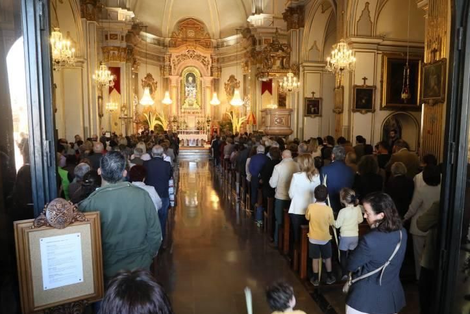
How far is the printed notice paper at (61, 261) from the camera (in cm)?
274.4
